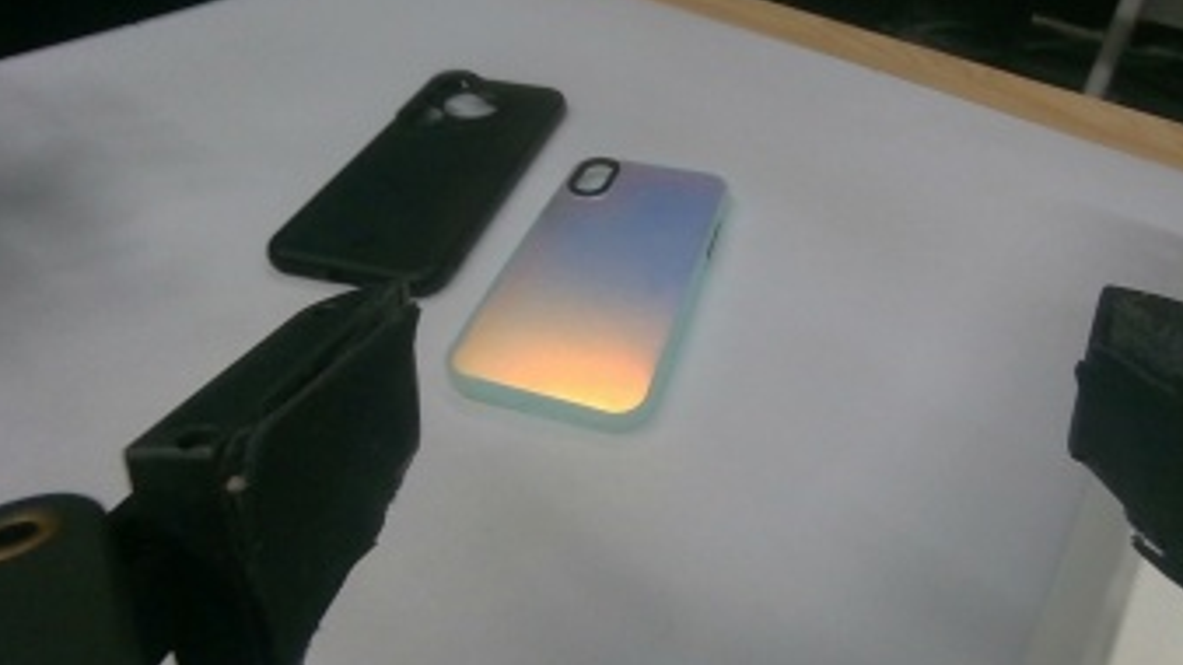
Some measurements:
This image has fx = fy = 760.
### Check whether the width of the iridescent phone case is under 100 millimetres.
yes

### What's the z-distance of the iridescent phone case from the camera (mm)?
around 292 millimetres

